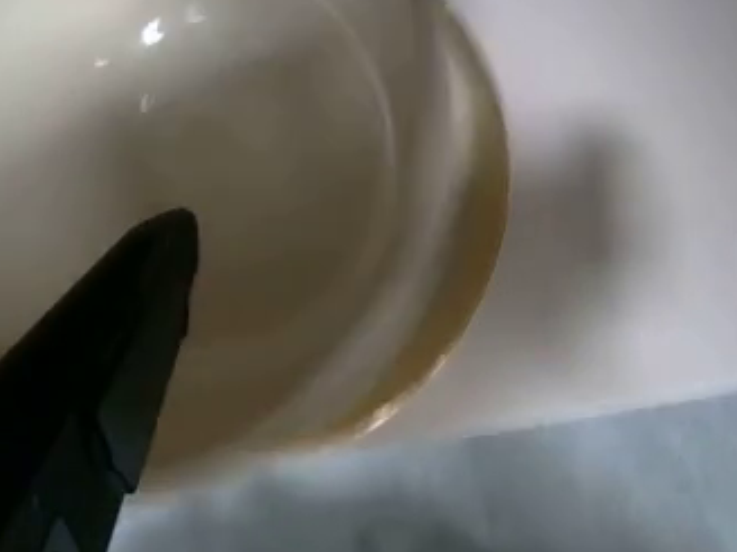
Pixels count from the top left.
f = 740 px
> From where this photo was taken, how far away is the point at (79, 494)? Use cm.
10.0 cm
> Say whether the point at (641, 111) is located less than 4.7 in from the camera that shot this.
no
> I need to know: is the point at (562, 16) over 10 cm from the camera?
yes
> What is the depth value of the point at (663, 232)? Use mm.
189 mm
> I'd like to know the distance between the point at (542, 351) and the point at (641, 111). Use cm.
7.2 cm
